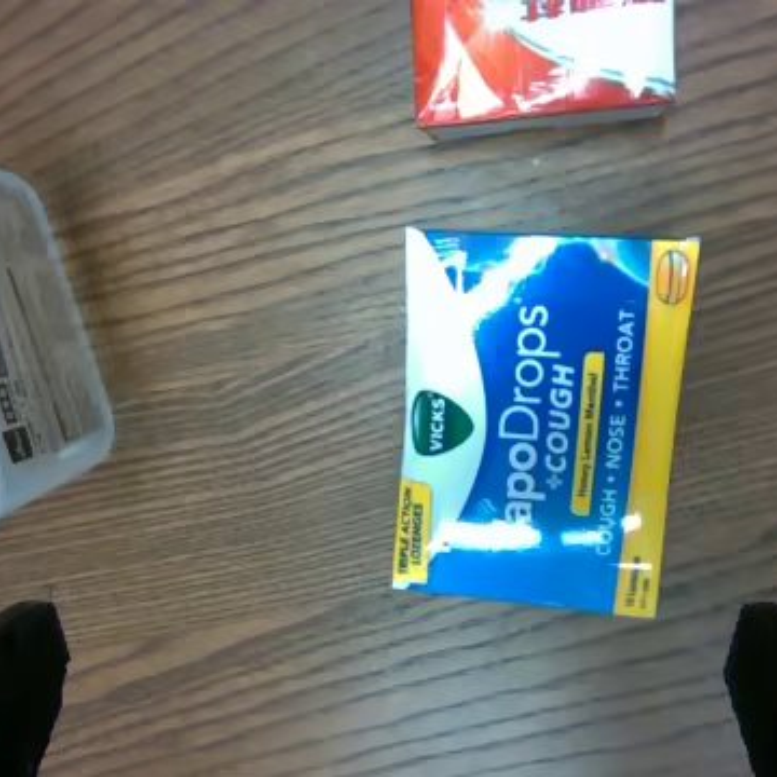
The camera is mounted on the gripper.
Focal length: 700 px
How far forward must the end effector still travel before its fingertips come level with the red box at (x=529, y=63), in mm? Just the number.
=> 139
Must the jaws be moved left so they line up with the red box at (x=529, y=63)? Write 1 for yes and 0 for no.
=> 0
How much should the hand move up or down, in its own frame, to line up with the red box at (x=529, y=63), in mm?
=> 72 up
